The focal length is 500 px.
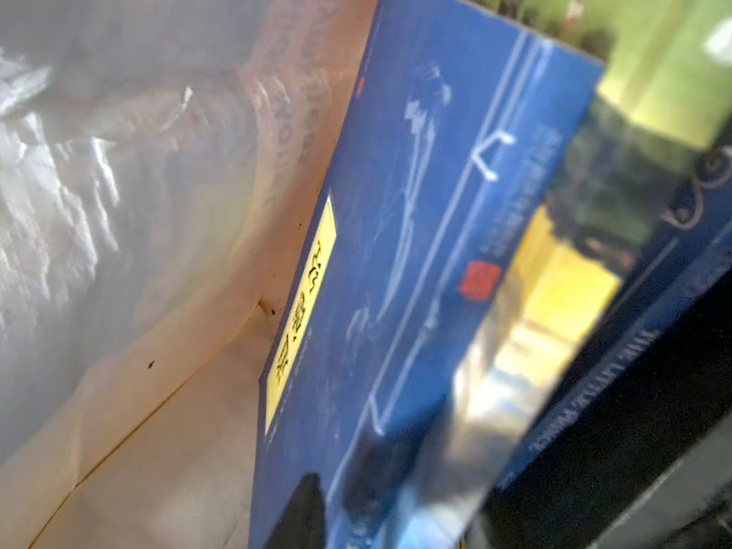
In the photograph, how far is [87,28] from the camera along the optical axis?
0.383 feet

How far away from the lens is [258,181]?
201 millimetres

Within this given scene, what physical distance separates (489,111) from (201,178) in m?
0.12

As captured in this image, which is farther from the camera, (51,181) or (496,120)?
(51,181)

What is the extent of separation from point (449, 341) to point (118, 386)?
0.534ft

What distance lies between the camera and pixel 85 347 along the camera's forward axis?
0.540ft

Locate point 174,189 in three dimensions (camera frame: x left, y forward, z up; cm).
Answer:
(6.2, 16.4, 2.6)

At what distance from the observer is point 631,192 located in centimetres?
6.1

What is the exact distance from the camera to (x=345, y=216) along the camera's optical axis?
0.16 meters

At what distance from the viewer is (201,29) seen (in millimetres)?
144

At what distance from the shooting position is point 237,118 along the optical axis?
0.17 metres

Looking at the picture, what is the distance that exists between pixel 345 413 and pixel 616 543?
7.9cm

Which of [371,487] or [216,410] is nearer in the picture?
[371,487]

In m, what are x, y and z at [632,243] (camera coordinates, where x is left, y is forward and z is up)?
(-0.035, 0.064, 0.004)

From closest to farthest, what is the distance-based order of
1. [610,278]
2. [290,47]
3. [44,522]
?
[610,278], [290,47], [44,522]

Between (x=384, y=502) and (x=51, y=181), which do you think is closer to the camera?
(x=384, y=502)

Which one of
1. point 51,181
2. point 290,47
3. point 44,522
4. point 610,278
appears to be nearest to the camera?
point 610,278

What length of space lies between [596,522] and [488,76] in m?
0.11

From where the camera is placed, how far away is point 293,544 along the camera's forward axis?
3.12 inches

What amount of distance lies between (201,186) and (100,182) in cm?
3.8

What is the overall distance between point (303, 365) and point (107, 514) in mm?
111

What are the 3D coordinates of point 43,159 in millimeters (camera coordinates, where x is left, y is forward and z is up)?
(80, 125, 27)

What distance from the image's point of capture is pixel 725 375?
10.9 centimetres
